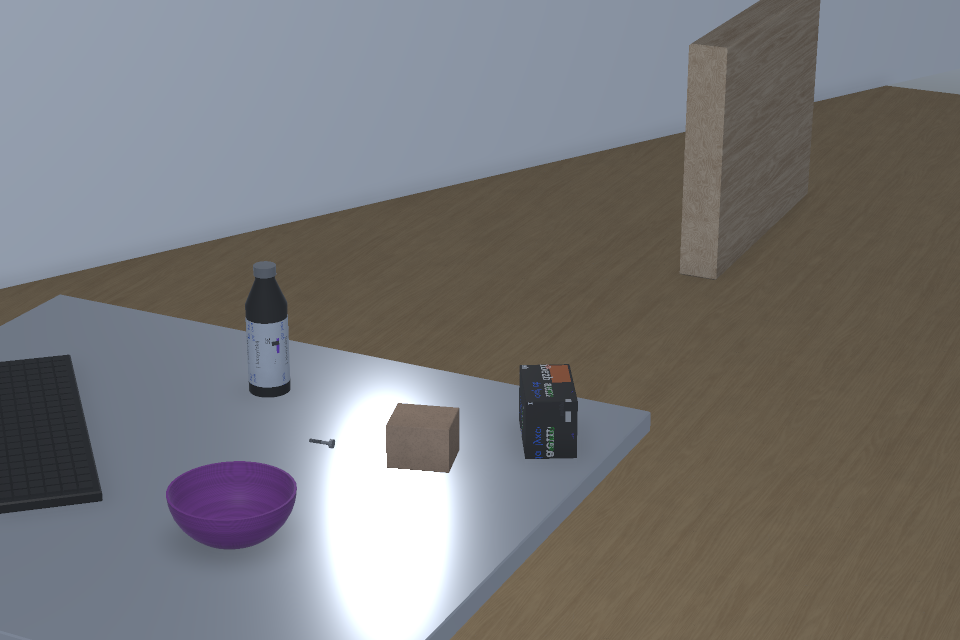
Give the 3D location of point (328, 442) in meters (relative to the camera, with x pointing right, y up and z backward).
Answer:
(-0.191, -0.155, -2.485)

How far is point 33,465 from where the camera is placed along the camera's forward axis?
7.900 ft

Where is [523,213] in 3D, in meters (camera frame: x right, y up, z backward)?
(0.120, 0.294, -5.442)

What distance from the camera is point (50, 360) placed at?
270.8 centimetres

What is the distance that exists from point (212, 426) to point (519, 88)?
3295mm

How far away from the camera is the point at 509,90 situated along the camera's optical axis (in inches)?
224.11

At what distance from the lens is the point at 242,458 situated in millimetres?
2465

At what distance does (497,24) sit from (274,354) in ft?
10.250

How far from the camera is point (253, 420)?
2568mm

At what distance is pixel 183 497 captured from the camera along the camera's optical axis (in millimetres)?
2289

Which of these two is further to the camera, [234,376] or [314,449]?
[234,376]

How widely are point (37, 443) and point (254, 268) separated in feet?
1.182

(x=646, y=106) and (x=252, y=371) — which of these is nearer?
(x=252, y=371)

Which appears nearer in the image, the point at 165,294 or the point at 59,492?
the point at 59,492

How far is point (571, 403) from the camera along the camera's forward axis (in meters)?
2.436

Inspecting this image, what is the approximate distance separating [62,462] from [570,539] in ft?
4.851

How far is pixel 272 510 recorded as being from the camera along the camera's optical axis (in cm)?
220.8

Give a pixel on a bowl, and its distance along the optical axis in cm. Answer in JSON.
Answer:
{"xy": [232, 501], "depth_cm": 232.0}
